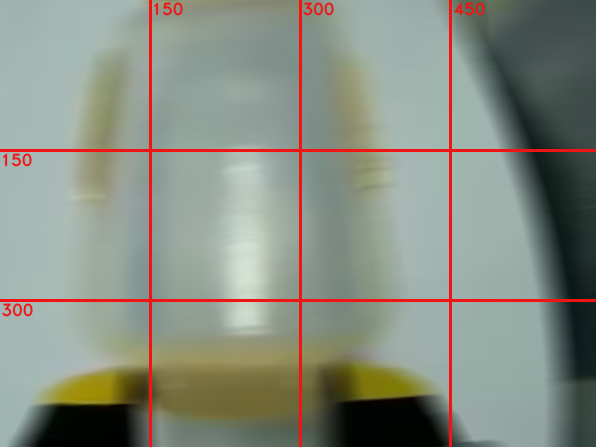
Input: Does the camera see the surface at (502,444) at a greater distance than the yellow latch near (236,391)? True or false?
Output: true
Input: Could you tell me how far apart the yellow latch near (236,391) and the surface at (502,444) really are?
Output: 6.8 inches
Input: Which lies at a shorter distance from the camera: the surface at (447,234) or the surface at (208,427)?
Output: the surface at (208,427)
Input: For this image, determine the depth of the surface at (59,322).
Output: 7.0 inches
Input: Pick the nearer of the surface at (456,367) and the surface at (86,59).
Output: the surface at (456,367)
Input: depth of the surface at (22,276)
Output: 7.2 inches
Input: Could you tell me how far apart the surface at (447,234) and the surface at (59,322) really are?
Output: 8.9 inches
